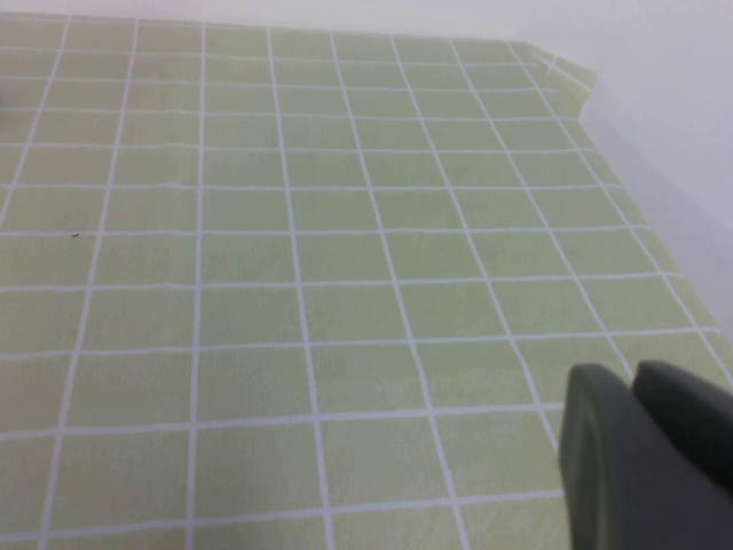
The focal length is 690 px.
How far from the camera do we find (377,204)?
39.0 cm

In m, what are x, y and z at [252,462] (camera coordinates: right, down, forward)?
(-0.039, 0.068, 0.261)

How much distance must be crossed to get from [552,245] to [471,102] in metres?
0.158

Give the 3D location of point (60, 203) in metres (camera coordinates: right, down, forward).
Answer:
(-0.154, -0.041, 0.361)

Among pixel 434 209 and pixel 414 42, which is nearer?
pixel 434 209

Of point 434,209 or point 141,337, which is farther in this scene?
point 434,209

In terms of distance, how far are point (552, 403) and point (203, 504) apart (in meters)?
0.150

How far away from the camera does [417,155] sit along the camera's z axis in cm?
43.2

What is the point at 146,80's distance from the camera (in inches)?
18.21

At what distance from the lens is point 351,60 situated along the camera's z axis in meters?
0.518

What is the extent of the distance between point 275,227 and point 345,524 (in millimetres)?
170

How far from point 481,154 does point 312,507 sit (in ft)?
0.882

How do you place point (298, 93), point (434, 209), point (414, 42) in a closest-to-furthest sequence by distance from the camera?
1. point (434, 209)
2. point (298, 93)
3. point (414, 42)

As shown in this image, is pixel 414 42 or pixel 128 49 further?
pixel 414 42

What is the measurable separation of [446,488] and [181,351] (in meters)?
0.124

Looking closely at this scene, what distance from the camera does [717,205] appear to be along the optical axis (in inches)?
20.45

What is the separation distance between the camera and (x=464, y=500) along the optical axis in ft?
0.852

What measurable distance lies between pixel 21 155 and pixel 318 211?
170 millimetres

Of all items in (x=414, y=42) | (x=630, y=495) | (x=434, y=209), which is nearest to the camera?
(x=630, y=495)

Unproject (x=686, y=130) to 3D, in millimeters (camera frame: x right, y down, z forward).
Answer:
(252, -117, 531)

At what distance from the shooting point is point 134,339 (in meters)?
0.299

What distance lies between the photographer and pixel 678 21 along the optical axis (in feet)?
1.700

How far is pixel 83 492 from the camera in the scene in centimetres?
24.5
